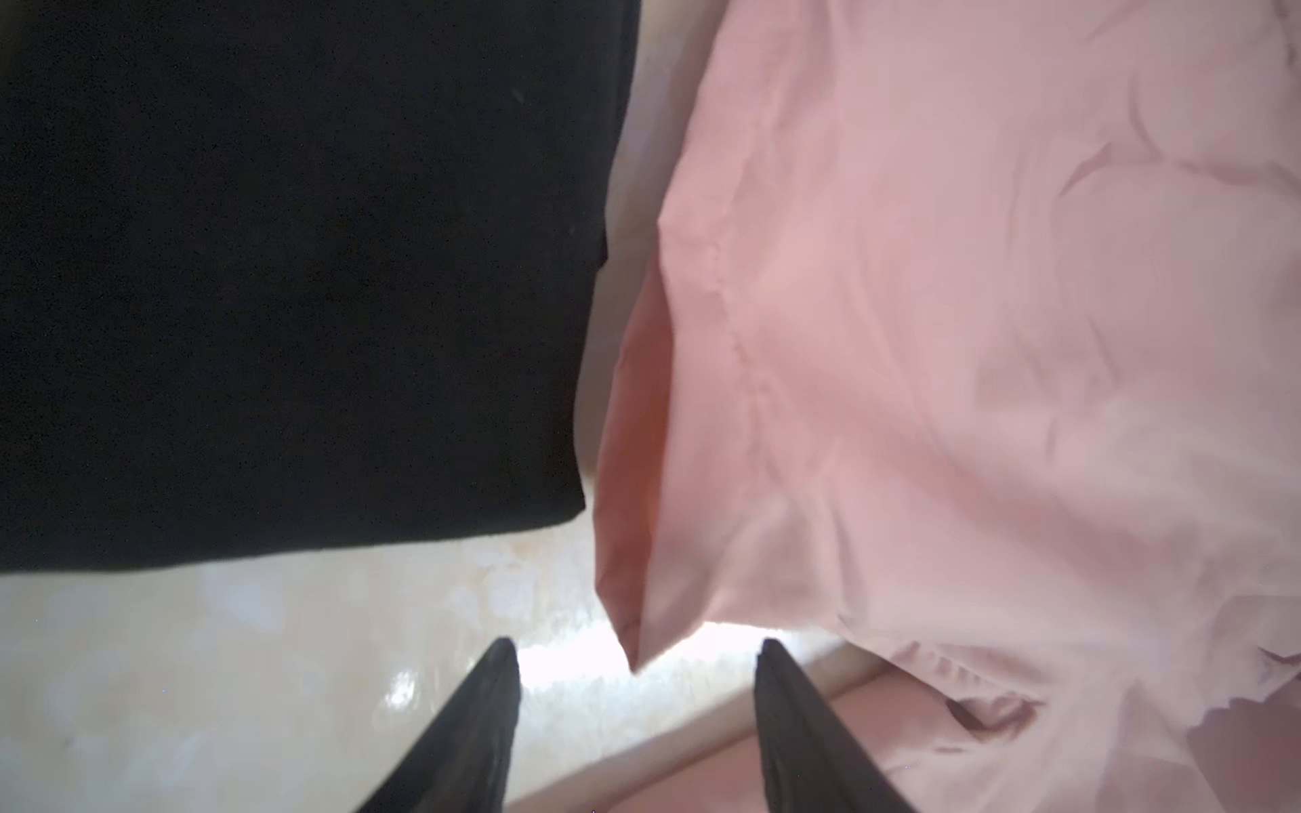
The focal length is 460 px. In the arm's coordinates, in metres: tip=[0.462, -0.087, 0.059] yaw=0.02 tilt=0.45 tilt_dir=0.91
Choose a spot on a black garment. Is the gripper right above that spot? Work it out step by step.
Black garment: at (282, 282)
Where the gripper would land: (618, 638)
Offset right in the image ≈ -0.060 m
Offset up in the image ≈ 0.073 m
Image right, in the arm's axes = (cos(yaw), sin(yaw)) = (cos(0.02), sin(0.02)) = (1.000, 0.020)
Image up, in the arm's axes = (-sin(yaw), cos(yaw)) = (-0.020, 1.000)
Move = offset right × image right + offset up × image up = -0.060 × (1.000, 0.020) + 0.073 × (-0.020, 1.000) = (-0.061, 0.072) m
New position = tip + move = (0.462, -0.087) + (-0.061, 0.072) = (0.401, -0.015) m
Distance to move = √((-0.061)² + 0.072²) = 0.094 m
Lined up (within 0.02 m)? 0.094 ≥ 0.02, so no
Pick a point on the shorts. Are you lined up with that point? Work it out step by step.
Shorts: at (951, 353)
Where the gripper would land: (618, 638)
Offset right in the image ≈ 0.131 m
Offset up in the image ≈ 0.059 m
Image right, in the arm's axes = (cos(yaw), sin(yaw)) = (cos(0.02), sin(0.02)) = (1.000, 0.020)
Image up, in the arm's axes = (-sin(yaw), cos(yaw)) = (-0.020, 1.000)
Move = offset right × image right + offset up × image up = 0.131 × (1.000, 0.020) + 0.059 × (-0.020, 1.000) = (0.130, 0.062) m
New position = tip + move = (0.462, -0.087) + (0.130, 0.062) = (0.592, -0.025) m
Distance to move = √(0.130² + 0.062²) = 0.144 m
Lined up (within 0.02 m)? 0.144 ≥ 0.02, so no
